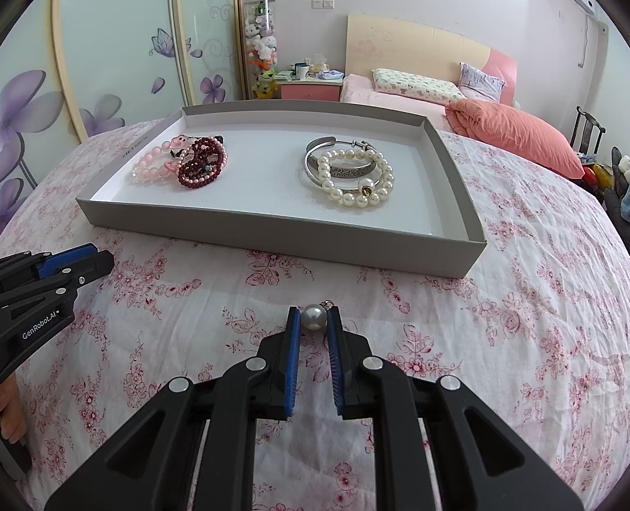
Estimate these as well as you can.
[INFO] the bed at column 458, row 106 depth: 99.3 cm
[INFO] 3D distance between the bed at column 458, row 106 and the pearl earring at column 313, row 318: 140.8 cm
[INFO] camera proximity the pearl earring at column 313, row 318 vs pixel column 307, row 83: the pearl earring at column 313, row 318
